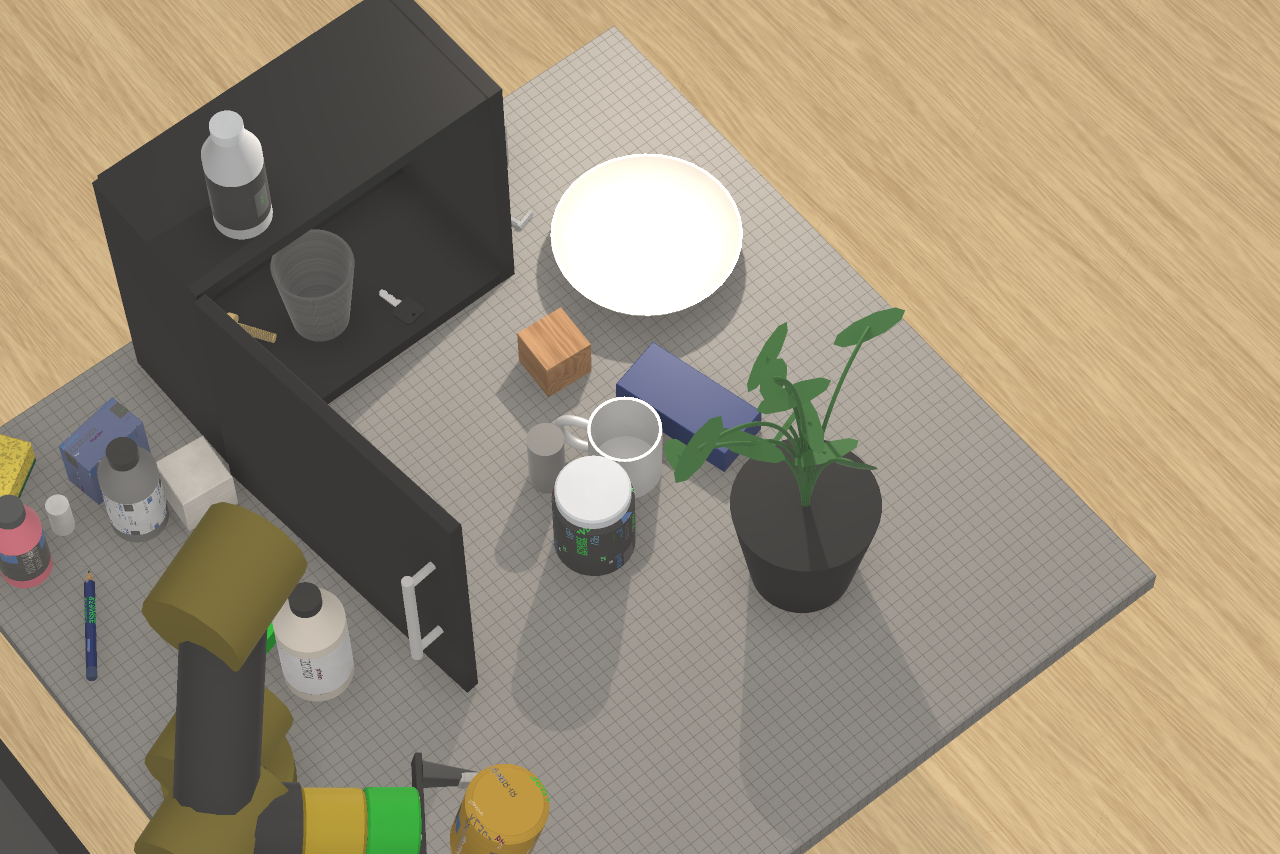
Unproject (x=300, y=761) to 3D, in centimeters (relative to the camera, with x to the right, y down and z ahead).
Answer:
(-31.5, 31.0, 325.0)

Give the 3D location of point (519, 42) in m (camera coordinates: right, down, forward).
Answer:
(-0.162, -0.518, 4.726)

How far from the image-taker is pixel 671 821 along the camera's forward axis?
126.72 inches

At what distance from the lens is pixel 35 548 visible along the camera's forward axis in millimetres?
3290

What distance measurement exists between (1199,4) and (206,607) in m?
2.368

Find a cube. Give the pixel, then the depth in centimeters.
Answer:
[195, 481], 333.5 centimeters

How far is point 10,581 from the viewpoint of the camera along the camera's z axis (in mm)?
3335

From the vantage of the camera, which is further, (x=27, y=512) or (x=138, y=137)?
(x=138, y=137)

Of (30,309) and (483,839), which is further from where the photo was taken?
(30,309)

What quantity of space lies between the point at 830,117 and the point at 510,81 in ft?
1.413

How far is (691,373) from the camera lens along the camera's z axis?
3412 mm

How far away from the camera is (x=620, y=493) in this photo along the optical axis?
326.5cm

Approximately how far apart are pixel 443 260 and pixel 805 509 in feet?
1.646

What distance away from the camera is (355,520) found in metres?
3.187

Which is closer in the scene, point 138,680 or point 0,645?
point 138,680

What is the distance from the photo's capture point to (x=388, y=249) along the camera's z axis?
350.9 cm

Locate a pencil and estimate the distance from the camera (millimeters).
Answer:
(90, 628), 3308 millimeters

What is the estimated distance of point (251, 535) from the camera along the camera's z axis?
281.0 centimetres

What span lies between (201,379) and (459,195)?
0.340 meters
